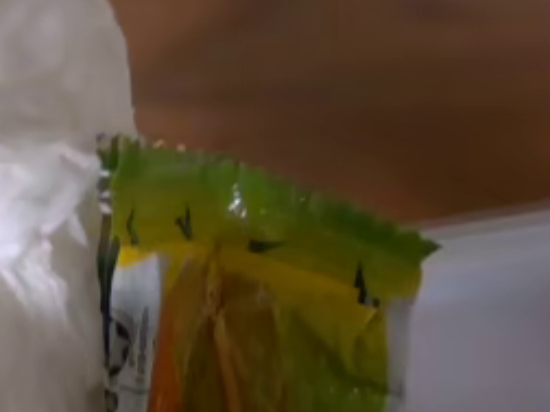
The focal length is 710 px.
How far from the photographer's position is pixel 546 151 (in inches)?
13.62

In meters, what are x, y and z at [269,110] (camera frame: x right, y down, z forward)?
(-0.004, -0.045, 0.347)

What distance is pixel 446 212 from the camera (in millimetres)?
337

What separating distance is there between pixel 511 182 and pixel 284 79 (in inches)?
4.34

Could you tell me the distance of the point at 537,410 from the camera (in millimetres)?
305

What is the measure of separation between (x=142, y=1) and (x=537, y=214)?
0.688ft

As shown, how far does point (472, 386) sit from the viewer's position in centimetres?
30.8

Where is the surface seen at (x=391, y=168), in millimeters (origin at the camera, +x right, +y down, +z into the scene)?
(50, -16, 342)

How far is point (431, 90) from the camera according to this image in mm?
352

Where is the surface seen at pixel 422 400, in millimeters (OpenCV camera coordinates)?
(58, 80, 307)

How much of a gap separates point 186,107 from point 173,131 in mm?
14

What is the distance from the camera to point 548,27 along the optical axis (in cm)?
36.2

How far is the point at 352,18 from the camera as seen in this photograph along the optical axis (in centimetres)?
36.2

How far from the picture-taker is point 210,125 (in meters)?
0.344

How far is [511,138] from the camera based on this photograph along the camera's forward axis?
1.139ft
